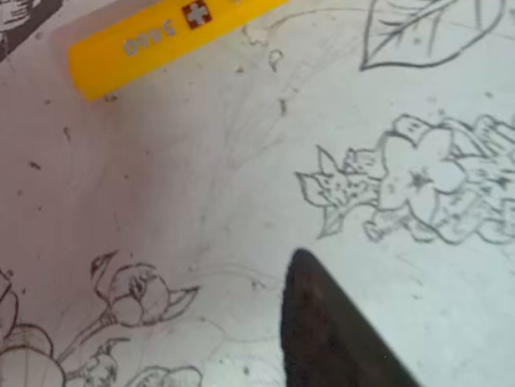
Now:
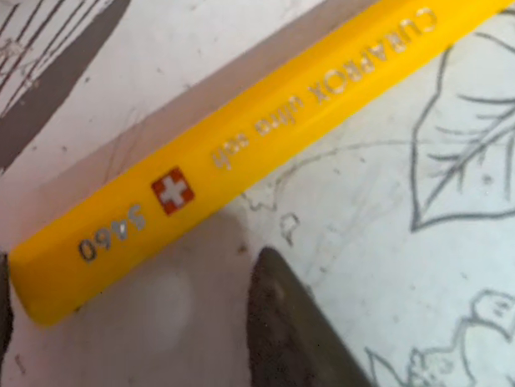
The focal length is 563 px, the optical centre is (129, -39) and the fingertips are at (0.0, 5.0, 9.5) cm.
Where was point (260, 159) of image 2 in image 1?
[260, 1]
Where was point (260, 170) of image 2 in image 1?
[260, 9]
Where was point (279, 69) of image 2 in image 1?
out of view
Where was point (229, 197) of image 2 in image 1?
[236, 26]
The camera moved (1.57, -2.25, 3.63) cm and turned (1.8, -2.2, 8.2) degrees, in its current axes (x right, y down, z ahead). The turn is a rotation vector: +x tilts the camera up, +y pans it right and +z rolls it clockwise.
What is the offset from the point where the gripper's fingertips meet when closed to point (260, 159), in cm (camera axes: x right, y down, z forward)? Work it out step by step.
Same point in image 1: (260, 1)
Lens distortion: small
With the camera's turn undone = (260, 1) rotated by (-1.8, 2.2, -8.2) degrees = (289, -2)
Shift in y = -2 − 159 = -161 px
Pixels from centre = -2 − (-39) = 37 px
Depth = (focal length × move down − pixels from centre × move ahead) / shift = (563 × (-2.25) − 37 × 3.63) / (-161) = (-1266.75 − 134.31) / (-161) = -1401.06 / (-161) = 8.7 cm
Right of the camera ≈ 2.0 cm
Down from the camera ≈ 2.9 cm
From the fingertips = (right, down, depth) − fingertips = (2.0, 2.9, 8.7) − (0.0, 5.0, 9.5) = (2.0, -2.1, -0.8) cm
Would closing now pinch that exact spot? no
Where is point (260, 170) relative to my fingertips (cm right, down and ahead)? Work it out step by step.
Same point in image 1: (260, 9)
Lens distortion: small
With the camera's turn undone = (260, 9) rotated by (-1.8, 2.2, -8.2) degrees = (290, 6)
Shift in y = 6 − 170 = -164 px
Pixels from centre = 6 − (-39) = 45 px
Depth = (focal length × move down − pixels from centre × move ahead) / shift = (563 × (-2.25) − 45 × 3.63) / (-164) = (-1266.75 − 163.35) / (-164) = -1430.1 / (-164) = 8.7 cm
Right of the camera = (x − centre x) × depth / focal length = (260 − 129) × 8.7 / 563 = 2.0 cm
Down from the camera = (y − centre y) × depth / focal length = (170 − (-39)) × 8.7 / 563 = 3.2 cm
From the fingertips = (right, down, depth) − fingertips = (2.0, 3.2, 8.7) − (0.0, 5.0, 9.5) = (2.0, -1.8, -0.8) cm
Would closing now pinch that exact spot? no
